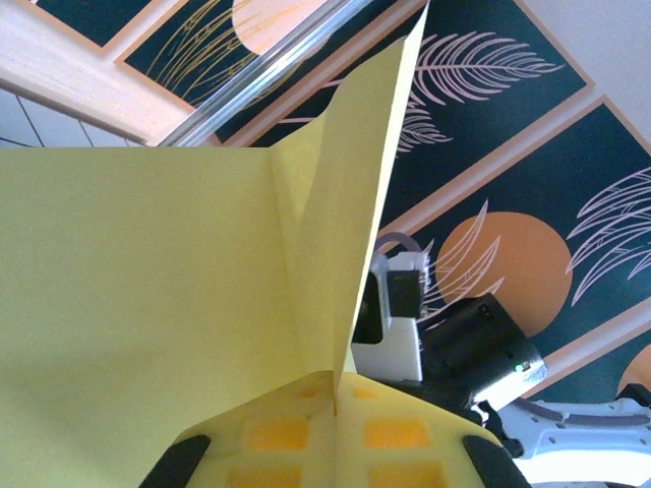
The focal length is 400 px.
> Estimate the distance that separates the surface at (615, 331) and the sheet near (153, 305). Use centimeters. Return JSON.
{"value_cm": 78.9}
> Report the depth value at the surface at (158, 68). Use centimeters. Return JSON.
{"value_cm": 69.5}
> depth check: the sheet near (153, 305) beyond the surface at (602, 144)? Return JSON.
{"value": false}
